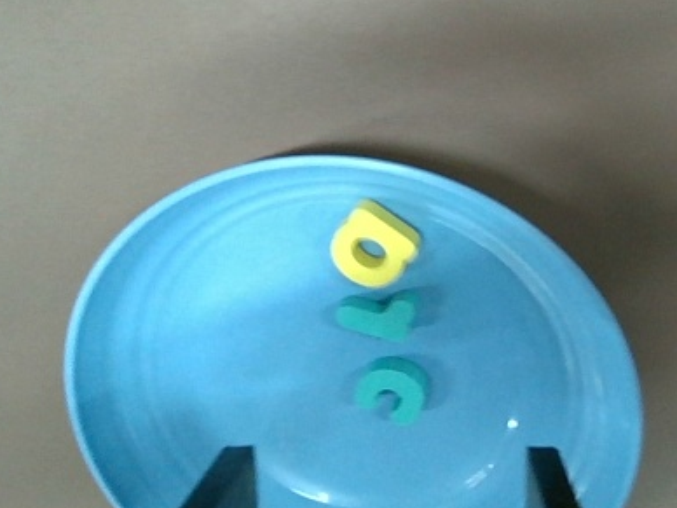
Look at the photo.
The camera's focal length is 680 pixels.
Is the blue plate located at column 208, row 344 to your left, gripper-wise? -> Yes.
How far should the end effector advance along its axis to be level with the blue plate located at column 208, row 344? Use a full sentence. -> The blue plate located at column 208, row 344 lies ahead of the gripper tips, along the gripper axis, by 8.0 cm.
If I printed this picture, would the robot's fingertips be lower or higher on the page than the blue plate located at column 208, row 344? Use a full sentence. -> The robot's fingertips are lower in the picture.
